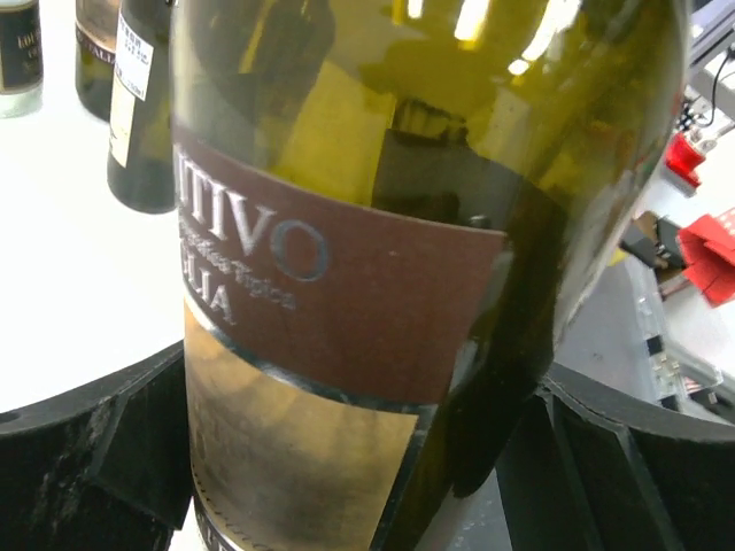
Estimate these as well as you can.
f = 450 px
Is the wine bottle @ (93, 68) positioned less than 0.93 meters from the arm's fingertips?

yes

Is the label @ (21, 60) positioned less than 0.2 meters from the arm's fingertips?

no

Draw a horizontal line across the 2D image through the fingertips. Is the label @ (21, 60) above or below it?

above

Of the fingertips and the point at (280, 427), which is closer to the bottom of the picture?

the point at (280, 427)

